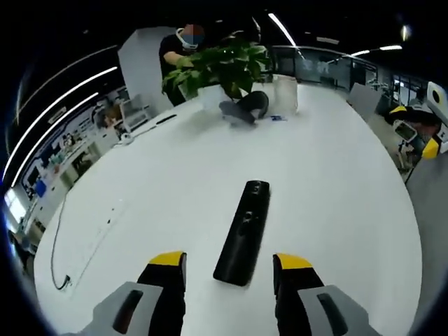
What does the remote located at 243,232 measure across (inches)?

That'd be about 1.6 inches.

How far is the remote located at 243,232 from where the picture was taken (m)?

Depth: 0.169 metres.

